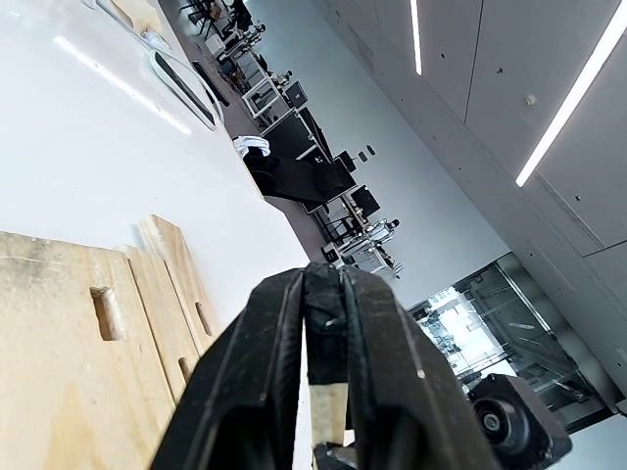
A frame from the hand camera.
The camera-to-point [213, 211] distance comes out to 43.4 cm.
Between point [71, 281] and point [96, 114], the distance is 25.5 cm.
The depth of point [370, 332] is 6.2 cm.
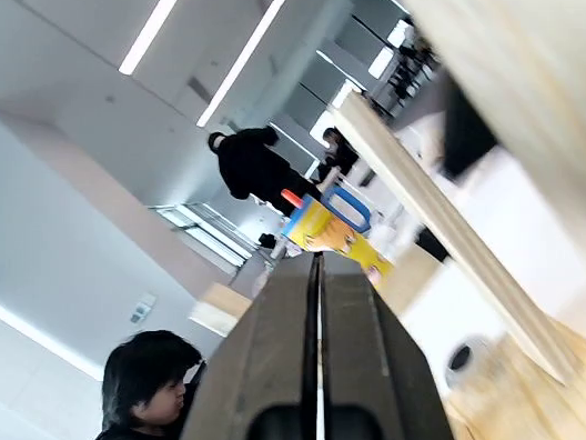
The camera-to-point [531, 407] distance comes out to 20.4 cm.
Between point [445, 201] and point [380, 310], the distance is 12.1 cm.
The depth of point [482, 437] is 22.2 cm.
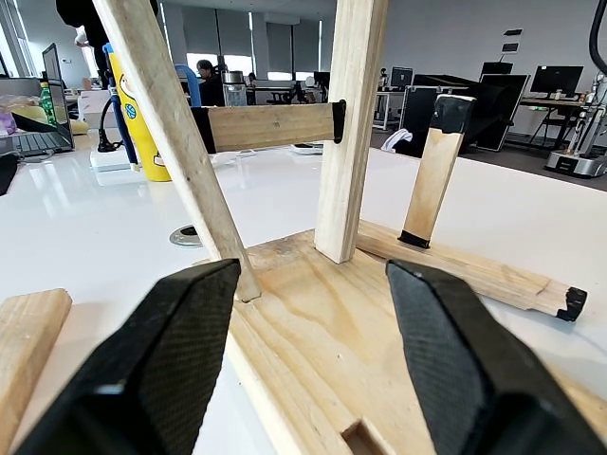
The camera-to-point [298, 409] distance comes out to 12.9 cm.
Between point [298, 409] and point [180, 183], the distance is 12.7 cm.
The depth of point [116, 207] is 40.5 cm.
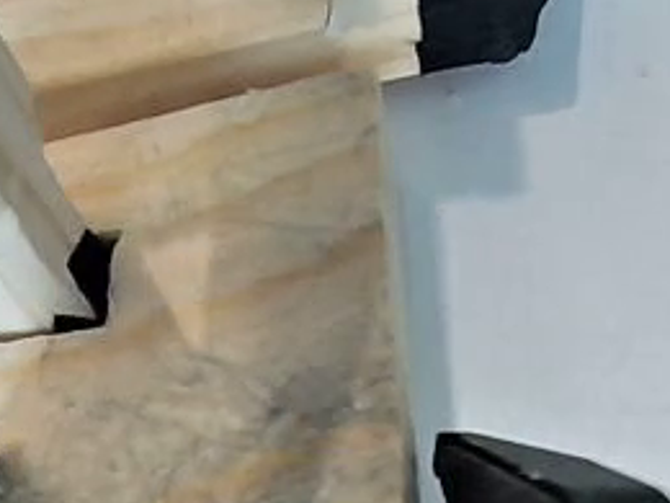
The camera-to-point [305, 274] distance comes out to 10.2 cm.
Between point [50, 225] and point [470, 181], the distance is 8.1 cm.
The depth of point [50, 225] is 9.9 cm.
